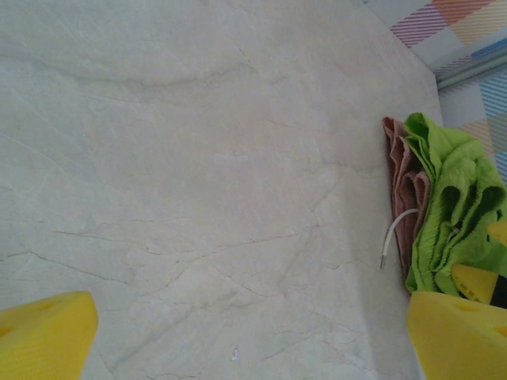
sideways move needed to align with the pink shorts near 400,190 in cm? 22.1 to the right
How far ahead of your fingertips is the pink shorts near 400,190, counting only the way the gripper faces in cm? Digits only. 33.9
